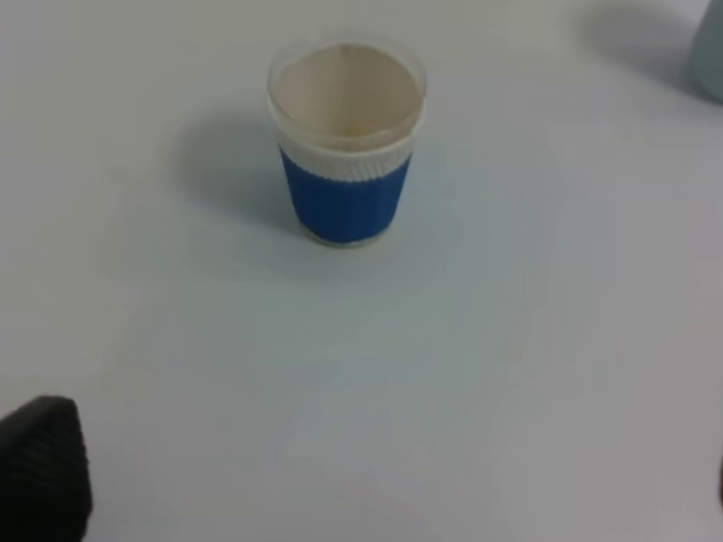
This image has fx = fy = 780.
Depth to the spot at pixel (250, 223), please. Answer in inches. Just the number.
17.1

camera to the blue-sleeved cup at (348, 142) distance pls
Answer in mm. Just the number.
342

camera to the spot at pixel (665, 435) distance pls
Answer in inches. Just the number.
14.3

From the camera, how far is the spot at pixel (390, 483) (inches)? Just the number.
13.6

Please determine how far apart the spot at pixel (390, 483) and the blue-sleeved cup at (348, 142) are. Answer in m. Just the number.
0.151

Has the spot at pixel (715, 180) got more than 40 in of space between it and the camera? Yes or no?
No

